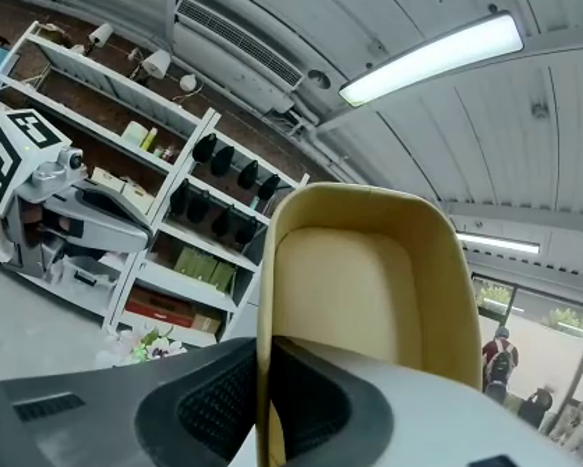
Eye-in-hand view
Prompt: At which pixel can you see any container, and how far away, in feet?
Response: (x=368, y=290), 0.5 ft

